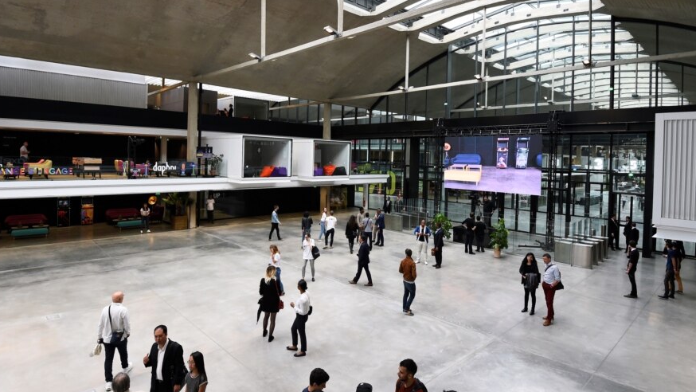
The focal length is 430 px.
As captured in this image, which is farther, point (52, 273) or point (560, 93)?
point (560, 93)

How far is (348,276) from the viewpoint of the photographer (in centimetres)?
1240

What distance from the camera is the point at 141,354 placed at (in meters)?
7.14

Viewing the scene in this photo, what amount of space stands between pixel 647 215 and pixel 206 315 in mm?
15809

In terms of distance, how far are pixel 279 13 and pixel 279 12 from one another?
0.22ft

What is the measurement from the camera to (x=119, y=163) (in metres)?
16.7

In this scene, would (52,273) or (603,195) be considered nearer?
(52,273)

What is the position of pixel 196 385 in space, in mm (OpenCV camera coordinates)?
(-1614, 2012, 4577)

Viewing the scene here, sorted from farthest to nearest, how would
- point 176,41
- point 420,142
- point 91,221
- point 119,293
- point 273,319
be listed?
point 420,142, point 91,221, point 176,41, point 273,319, point 119,293

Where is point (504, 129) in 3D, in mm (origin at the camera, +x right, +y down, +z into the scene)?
(7076, -3003, 19773)

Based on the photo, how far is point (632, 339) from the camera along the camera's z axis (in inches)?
328

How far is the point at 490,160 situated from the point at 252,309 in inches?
537

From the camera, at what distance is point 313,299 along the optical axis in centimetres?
1018

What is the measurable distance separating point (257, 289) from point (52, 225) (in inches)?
583

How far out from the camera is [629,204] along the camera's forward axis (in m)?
17.9

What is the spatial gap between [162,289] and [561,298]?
9.94 m

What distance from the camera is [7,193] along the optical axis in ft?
45.5

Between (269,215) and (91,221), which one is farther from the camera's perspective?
(269,215)

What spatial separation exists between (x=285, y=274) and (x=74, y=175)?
9072 mm

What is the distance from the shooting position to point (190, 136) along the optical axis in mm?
21011

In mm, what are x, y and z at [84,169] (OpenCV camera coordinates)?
(-9582, -967, 15709)

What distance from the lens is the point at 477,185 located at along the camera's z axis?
19511 mm

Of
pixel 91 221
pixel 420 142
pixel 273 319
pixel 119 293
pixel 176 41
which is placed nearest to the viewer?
pixel 119 293
